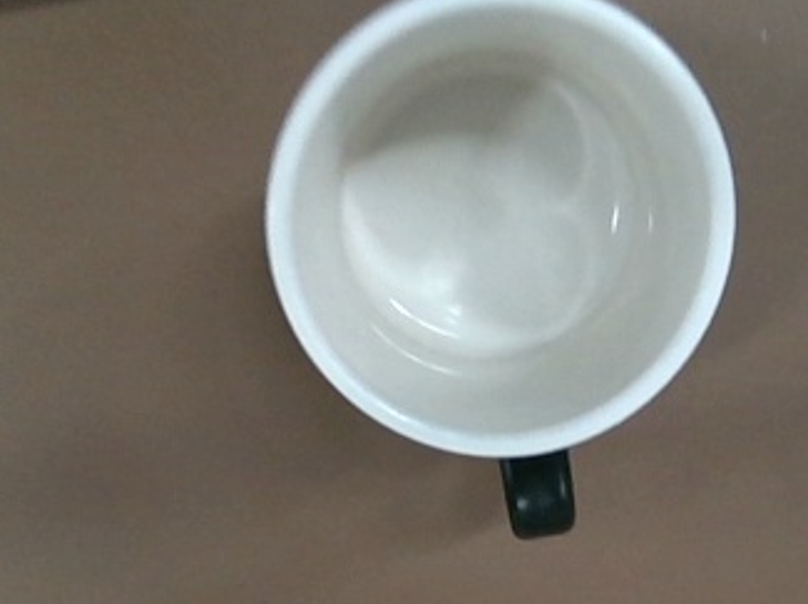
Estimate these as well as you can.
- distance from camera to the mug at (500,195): 26.4 cm
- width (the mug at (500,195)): 9.2 cm
